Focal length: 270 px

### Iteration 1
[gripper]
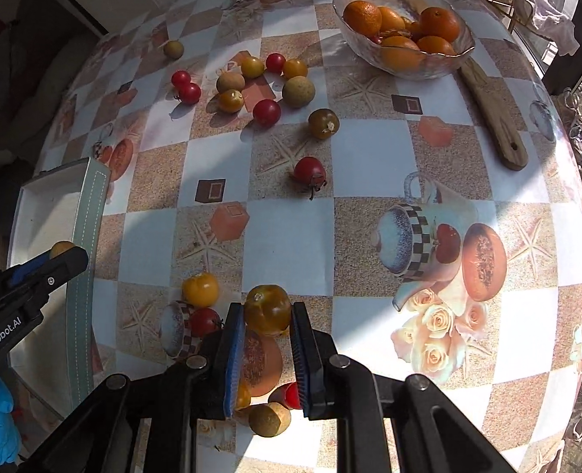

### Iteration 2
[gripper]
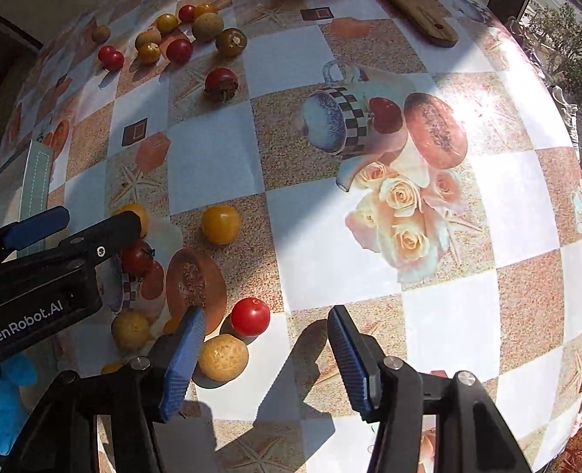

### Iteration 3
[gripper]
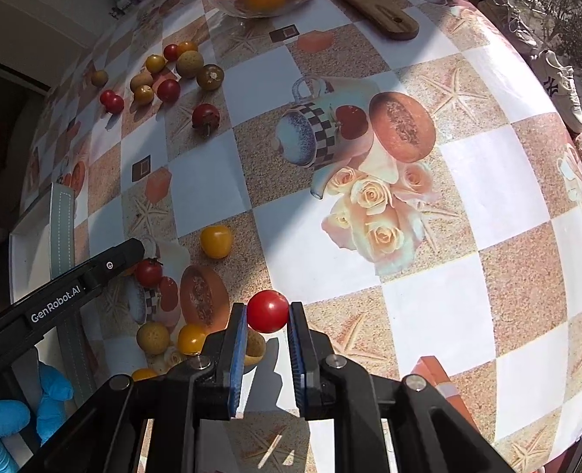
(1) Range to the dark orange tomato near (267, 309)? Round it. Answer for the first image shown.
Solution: Its depth is about 11 cm.
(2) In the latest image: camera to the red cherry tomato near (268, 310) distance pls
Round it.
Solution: Approximately 11 cm.
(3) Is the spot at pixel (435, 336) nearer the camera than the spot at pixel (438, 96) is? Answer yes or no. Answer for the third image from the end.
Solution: yes
